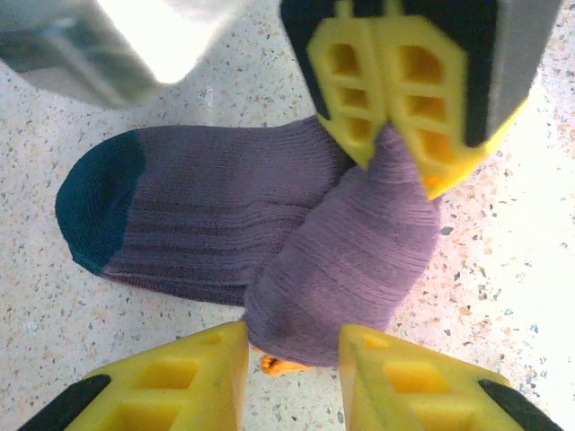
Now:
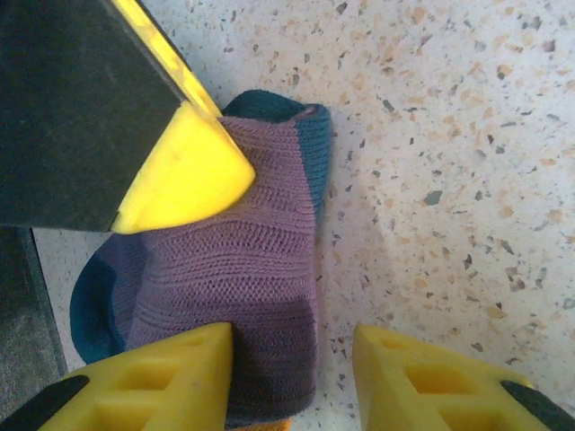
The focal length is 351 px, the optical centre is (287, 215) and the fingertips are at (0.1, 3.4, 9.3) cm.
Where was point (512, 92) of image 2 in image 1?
[509, 185]
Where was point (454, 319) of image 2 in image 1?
[437, 311]
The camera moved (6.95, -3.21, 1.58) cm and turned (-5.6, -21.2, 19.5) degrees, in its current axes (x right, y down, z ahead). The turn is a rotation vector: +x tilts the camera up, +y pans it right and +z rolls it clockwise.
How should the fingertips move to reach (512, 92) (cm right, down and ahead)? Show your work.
Same point in image 1: (509, 185)
Lens distortion: small
With the camera's turn undone = (509, 185) rotated by (5.6, 21.2, -19.5) degrees = (725, -3)
Shift in x = 725 - 512 = 213 px
Pixels from centre = 725 - 287 = 438 px
Depth = (focal length × move right - pixels from centre × move ahead) / shift = (351 × 6.95 - 438 × 1.58) / 213 = (2439.45 - 692.04) / 213 = 1747.41 / 213 = 8.2 cm
Right of the camera = (x - centre x) × depth / focal length = (512 - 287) × 8.2 / 351 = 5.3 cm
Down from the camera = (y - centre y) × depth / focal length = (92 - 215) × 8.2 / 351 = -2.9 cm
From the fingertips = (right, down, depth) - fingertips = (5.3, -2.9, 8.2) - (0.1, 3.4, 9.3) = (5.2, -6.3, -1.1) cm
Would the fingertips close on that exact spot? no
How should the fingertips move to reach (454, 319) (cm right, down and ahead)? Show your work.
Same point in image 1: (437, 311)
Lens distortion: small
With the camera's turn undone = (437, 311) rotated by (5.6, 21.2, -19.5) degrees = (650, 201)
Shift in x = 650 - 454 = 196 px
Pixels from centre = 650 - 287 = 363 px
Depth = (focal length × move right - pixels from centre × move ahead) / shift = (351 × 6.95 - 363 × 1.58) / 196 = (2439.45 - 573.54) / 196 = 1865.91 / 196 = 9.5 cm
Right of the camera = (x - centre x) × depth / focal length = (454 - 287) × 9.5 / 351 = 4.5 cm
Down from the camera = (y - centre y) × depth / focal length = (319 - 215) × 9.5 / 351 = 2.8 cm
From the fingertips = (right, down, depth) - fingertips = (4.5, 2.8, 9.5) - (0.1, 3.4, 9.3) = (4.4, -0.6, 0.2) cm
Would the fingertips close on that exact spot? maybe
